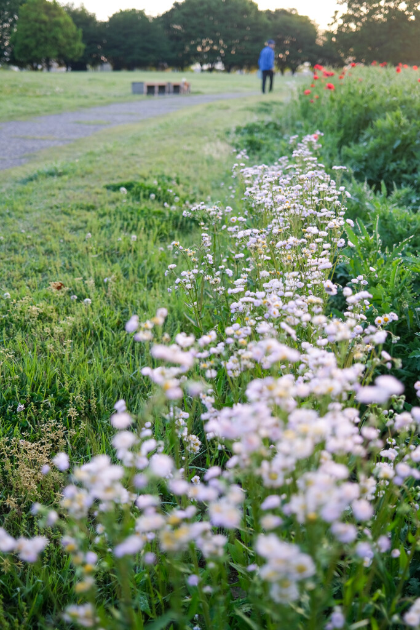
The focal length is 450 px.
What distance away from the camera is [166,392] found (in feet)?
3.36

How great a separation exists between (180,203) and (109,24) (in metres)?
65.6

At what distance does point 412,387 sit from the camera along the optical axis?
2945 mm

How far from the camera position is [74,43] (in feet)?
168

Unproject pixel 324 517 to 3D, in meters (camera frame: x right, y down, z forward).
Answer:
(0.20, 0.36, 0.79)

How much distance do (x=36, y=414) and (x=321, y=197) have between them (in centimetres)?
286

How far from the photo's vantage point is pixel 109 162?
7.77 meters

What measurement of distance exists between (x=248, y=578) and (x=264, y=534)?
0.54ft

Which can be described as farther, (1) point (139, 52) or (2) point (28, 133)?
(1) point (139, 52)

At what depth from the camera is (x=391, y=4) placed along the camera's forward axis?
1710 inches

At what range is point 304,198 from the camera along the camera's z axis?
3.41m

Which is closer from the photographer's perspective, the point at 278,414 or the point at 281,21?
the point at 278,414

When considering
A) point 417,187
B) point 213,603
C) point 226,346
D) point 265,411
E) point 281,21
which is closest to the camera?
point 265,411

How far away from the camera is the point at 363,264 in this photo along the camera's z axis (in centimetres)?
337

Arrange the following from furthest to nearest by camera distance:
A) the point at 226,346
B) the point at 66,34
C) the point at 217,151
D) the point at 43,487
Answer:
the point at 66,34 → the point at 217,151 → the point at 226,346 → the point at 43,487

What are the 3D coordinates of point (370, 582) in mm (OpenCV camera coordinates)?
(445, 740, 1233)

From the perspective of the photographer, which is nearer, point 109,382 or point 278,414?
point 278,414

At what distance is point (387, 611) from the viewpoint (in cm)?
142

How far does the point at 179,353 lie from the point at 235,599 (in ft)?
4.33

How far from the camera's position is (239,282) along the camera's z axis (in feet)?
7.66

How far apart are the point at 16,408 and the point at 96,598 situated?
116 centimetres

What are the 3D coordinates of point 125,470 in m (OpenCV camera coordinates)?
(-0.42, 0.78, 2.23)

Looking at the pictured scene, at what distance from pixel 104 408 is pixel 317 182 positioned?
254 centimetres
